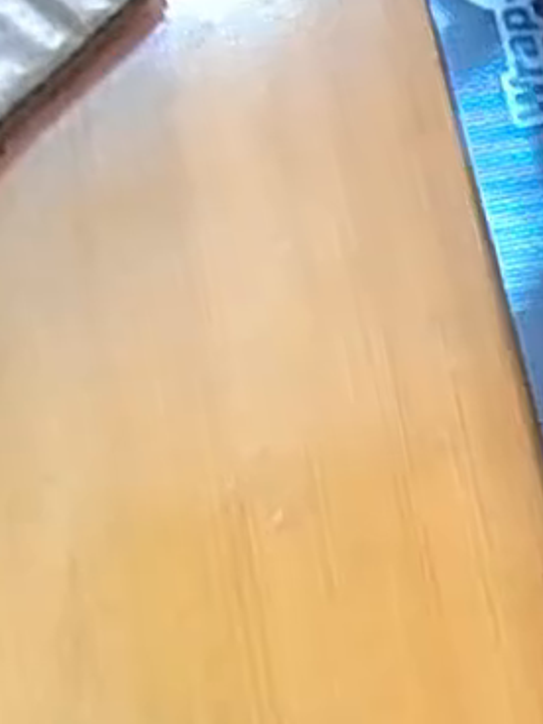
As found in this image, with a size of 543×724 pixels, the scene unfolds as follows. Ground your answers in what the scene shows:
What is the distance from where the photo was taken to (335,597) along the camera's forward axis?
17.0cm

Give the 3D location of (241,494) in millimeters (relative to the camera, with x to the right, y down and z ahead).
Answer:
(-4, 16, 173)

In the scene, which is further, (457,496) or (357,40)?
(357,40)

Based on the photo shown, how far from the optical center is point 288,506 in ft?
0.567

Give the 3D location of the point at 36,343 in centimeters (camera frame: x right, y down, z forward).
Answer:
(-3.0, -0.2, 17.9)

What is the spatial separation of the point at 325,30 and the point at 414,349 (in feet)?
0.157

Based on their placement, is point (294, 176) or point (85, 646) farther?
point (294, 176)

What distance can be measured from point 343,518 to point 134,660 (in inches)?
1.19

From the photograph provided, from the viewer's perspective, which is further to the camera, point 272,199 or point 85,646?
point 272,199

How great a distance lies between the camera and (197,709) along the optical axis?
0.165 metres

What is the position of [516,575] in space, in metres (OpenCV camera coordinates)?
(0.029, 0.026, 0.171)

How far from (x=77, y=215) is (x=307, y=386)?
3.8cm

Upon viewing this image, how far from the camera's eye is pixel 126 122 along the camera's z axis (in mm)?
189

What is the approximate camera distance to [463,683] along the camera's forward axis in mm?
167

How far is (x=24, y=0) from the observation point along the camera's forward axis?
0.187m

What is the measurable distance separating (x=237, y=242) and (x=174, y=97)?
0.89 inches

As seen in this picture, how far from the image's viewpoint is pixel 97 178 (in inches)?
7.34

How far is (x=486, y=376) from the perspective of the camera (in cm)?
17.9

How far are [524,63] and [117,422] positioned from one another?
7.3 cm

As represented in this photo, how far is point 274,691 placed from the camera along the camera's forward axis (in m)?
0.166

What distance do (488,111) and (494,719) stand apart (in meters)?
0.079
